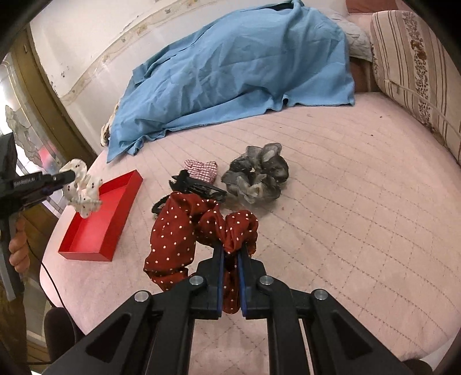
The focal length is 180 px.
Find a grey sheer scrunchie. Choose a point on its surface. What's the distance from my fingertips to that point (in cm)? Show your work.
Where the fingertips would meet: at (229, 247), depth ≈ 12.9 cm
Grey sheer scrunchie: at (256, 173), depth ≈ 24.3 cm
Ahead = object depth − fingertip depth = 24.3 − 12.9 = 11.4 cm
Right of the fingertips ≈ 3.9 cm
Down from the fingertips ≈ -7.2 cm
Straight-line distance = √(ahead² + right² + down²) = √(11.4² + 3.9² + (-7.2)²) = 14.0 cm
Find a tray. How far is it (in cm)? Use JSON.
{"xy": [103, 213], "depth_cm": 38.1}
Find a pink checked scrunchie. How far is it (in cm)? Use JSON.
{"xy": [201, 169], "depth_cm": 31.3}
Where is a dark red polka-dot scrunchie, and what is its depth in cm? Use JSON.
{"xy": [178, 231], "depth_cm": 11.3}
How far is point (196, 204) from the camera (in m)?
0.125
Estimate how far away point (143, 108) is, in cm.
54.5
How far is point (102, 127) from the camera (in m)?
0.804
